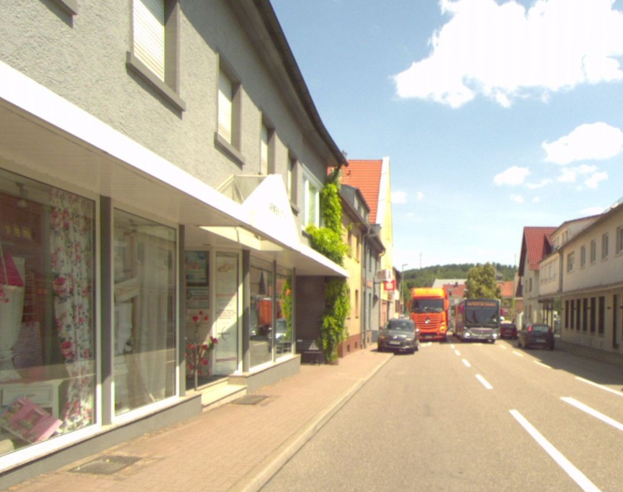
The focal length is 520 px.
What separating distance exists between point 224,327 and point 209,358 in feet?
2.18

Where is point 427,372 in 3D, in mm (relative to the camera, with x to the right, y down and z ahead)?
(3655, 3979, 15768)

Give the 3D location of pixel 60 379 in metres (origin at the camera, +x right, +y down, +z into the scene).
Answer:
(-2.38, 1.34, 5.55)

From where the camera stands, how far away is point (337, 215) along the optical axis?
59.9 feet

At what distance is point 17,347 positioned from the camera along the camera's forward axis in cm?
580

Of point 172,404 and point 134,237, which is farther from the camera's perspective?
point 134,237

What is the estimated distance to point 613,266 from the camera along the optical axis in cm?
2338

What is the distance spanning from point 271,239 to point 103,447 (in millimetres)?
4023

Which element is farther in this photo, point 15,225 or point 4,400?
point 15,225

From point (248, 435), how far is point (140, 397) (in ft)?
4.78

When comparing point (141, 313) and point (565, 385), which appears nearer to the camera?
point (141, 313)

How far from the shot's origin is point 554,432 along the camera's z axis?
22.2 feet

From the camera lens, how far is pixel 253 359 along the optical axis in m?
11.9

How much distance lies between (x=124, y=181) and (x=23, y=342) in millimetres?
2413

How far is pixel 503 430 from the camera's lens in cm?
708

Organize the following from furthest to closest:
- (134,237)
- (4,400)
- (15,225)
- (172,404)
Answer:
(134,237) > (172,404) > (15,225) > (4,400)

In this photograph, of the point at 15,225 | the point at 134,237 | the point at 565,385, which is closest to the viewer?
the point at 15,225

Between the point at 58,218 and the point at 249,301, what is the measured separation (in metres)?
5.35

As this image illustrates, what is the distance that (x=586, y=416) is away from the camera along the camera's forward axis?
7.72 meters

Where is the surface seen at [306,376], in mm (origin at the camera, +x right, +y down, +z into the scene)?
(-97, 3734, 14812)

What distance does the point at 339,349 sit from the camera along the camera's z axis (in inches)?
825

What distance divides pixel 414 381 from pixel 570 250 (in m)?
25.4

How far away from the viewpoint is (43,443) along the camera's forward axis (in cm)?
528
